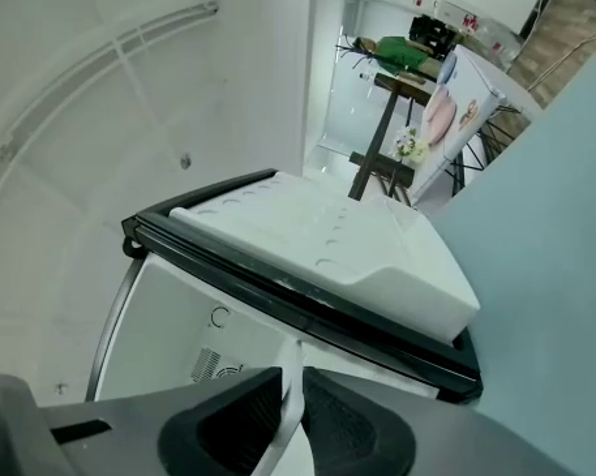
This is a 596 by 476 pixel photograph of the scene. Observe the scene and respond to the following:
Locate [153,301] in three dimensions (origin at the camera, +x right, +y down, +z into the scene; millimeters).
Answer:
(-216, 88, 241)

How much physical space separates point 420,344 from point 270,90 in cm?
348.3

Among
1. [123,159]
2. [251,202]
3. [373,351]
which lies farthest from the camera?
[123,159]

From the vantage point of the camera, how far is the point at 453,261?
22.7cm

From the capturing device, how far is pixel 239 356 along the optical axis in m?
0.356

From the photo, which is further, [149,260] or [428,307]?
[149,260]

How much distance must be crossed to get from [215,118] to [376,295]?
378.4 cm

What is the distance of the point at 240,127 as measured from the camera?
328.1 centimetres

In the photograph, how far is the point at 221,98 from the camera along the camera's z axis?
288.1 cm

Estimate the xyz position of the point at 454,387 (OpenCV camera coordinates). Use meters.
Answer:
(0.170, 0.150, 0.138)

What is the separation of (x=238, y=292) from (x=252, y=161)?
3.938m

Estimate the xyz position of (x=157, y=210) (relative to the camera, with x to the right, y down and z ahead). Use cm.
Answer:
(-17.3, -3.9, 21.6)

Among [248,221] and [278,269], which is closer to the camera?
[278,269]

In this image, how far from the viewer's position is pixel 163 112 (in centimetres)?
214.7

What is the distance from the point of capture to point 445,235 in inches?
15.92

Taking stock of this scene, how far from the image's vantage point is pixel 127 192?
2.053m

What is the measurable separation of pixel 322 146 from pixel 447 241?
4.348 metres

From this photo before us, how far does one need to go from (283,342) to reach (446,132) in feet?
3.232

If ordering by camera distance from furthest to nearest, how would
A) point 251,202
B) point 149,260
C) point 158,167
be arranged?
point 158,167
point 251,202
point 149,260

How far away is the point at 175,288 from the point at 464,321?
0.390 metres

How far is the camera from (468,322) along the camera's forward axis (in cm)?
15.4

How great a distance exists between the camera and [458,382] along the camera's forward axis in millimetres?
138

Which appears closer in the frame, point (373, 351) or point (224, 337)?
point (373, 351)
